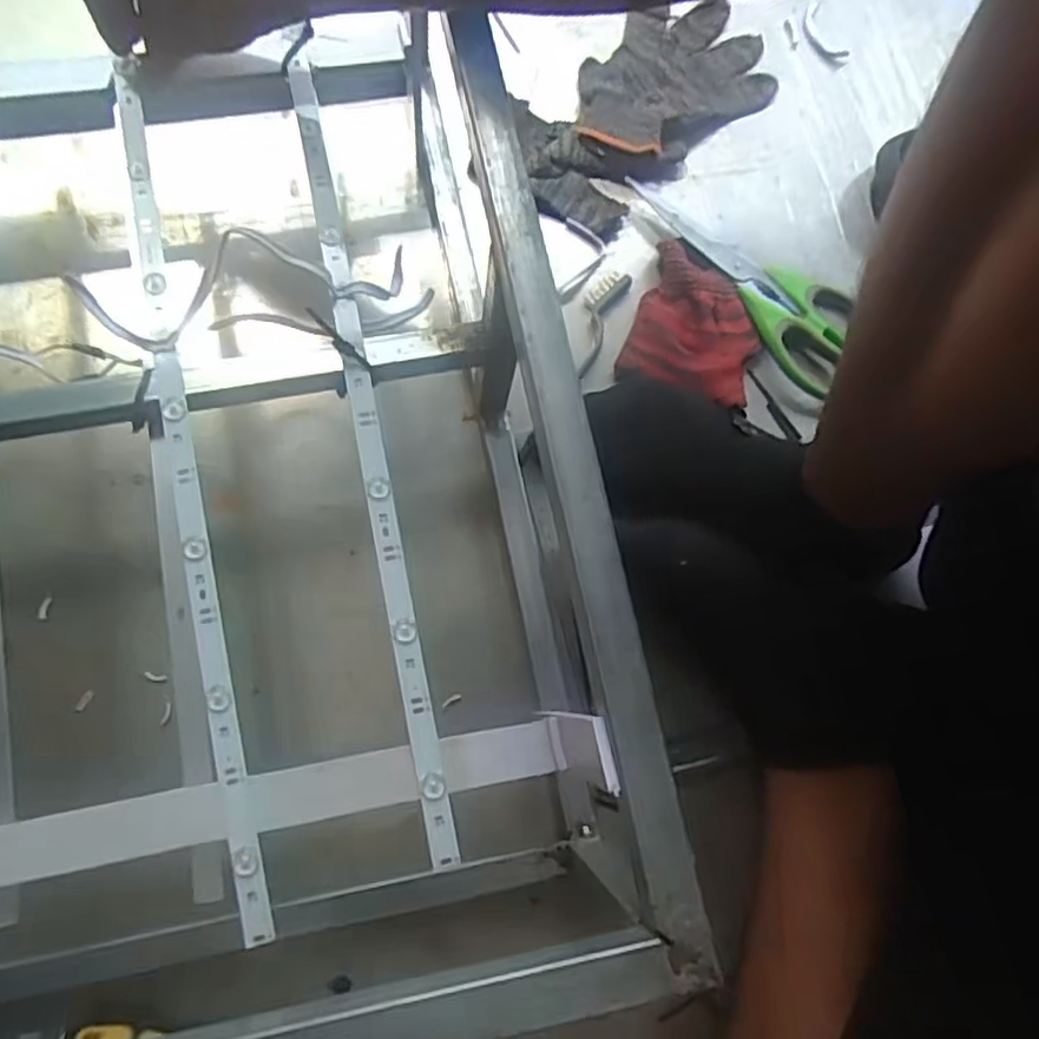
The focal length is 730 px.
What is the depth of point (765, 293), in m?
0.550
